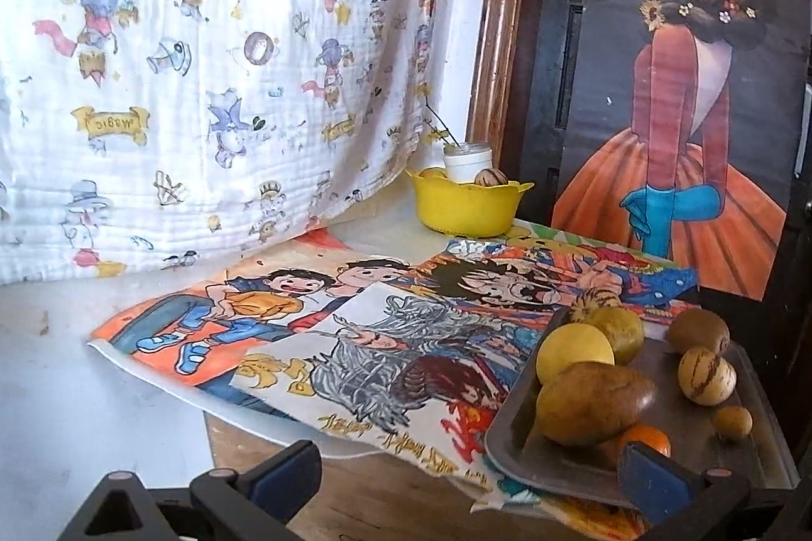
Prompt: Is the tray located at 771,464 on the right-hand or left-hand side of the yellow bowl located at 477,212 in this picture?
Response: Right.

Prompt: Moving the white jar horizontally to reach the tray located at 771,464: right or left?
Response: Right.

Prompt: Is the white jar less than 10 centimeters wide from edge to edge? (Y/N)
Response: Y.

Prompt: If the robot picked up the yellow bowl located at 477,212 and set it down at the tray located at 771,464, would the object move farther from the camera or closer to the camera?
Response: Closer.

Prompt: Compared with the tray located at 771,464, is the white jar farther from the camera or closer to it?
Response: Farther.

